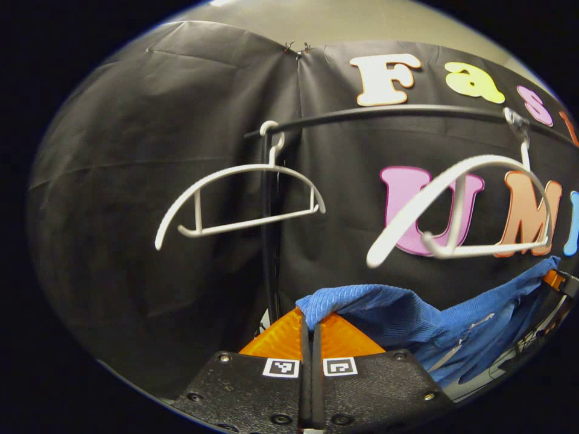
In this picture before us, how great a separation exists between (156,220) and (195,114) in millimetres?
293

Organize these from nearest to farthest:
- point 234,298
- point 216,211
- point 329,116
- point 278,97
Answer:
point 329,116 < point 216,211 < point 234,298 < point 278,97

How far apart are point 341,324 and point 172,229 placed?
1.224 ft

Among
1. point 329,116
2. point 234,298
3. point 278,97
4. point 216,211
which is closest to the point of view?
point 329,116

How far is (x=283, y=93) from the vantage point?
571 millimetres

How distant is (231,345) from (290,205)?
650mm

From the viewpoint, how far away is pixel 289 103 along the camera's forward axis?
592 millimetres

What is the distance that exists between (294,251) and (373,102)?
2.133 ft

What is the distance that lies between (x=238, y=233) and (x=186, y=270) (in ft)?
0.554

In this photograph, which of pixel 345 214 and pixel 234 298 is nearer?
pixel 234 298

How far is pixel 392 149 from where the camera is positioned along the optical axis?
47.7cm

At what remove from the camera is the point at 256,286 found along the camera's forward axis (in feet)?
1.754

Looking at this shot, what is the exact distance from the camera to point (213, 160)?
0.413 metres

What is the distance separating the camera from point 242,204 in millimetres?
479

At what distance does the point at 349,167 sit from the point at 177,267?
0.561 metres

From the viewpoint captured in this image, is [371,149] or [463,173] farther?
[371,149]

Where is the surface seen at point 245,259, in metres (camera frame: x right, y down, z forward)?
(-0.117, 0.126, 0.489)

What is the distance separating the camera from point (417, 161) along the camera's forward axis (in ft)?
1.436

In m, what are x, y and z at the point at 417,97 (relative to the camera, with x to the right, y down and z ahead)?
(0.399, -0.451, 0.402)

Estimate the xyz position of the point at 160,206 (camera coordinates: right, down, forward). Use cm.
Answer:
(-26.1, -2.5, 32.6)

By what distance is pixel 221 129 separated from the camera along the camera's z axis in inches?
16.56

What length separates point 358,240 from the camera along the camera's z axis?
558 mm
